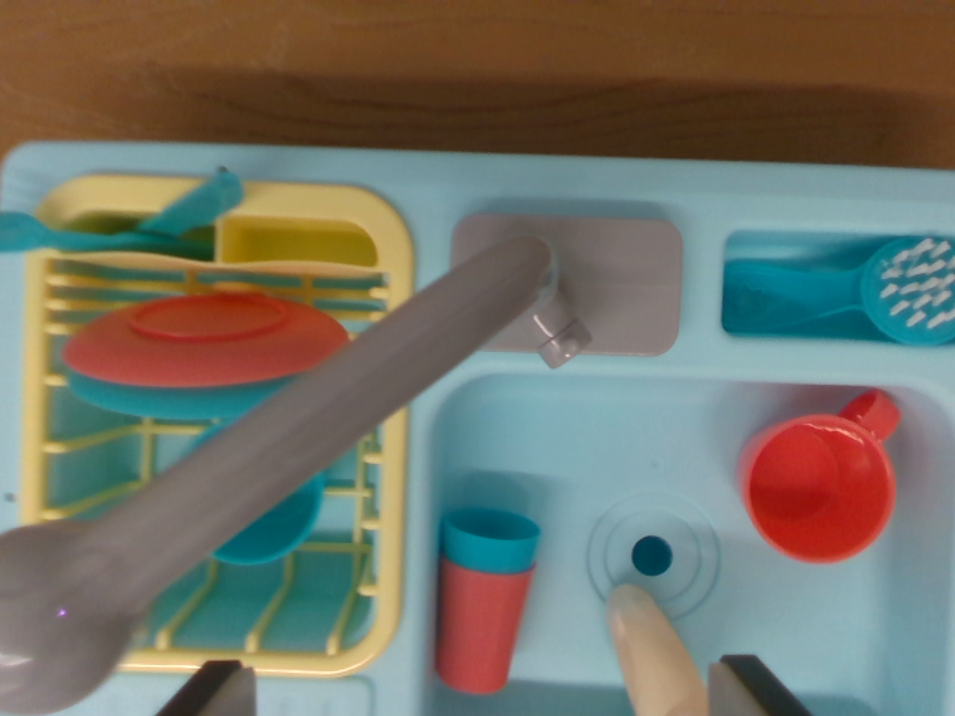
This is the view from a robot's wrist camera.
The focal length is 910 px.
To reach the red container @ [479, 603], the round drain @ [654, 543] would have to move horizontally in the image, toward the left.
direction to move the red mug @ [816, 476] to reach the round drain, left or right: left
Sliding the red mug over to the red container @ [479, 603] would move it in the image in this vertical direction: down.
